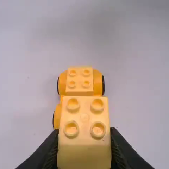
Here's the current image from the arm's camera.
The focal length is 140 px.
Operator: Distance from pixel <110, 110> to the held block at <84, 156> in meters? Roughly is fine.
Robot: 0.11 m.
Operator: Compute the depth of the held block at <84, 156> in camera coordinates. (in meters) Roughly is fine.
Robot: 0.08 m.
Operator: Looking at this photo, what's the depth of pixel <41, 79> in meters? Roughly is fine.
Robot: 0.22 m.
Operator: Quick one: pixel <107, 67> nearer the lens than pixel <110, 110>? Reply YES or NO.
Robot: NO.
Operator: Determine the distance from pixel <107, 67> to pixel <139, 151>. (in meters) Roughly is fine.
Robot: 0.13 m.
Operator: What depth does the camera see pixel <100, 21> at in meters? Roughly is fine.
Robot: 0.29 m.
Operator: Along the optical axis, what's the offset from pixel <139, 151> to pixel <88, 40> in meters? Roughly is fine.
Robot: 0.11 m.
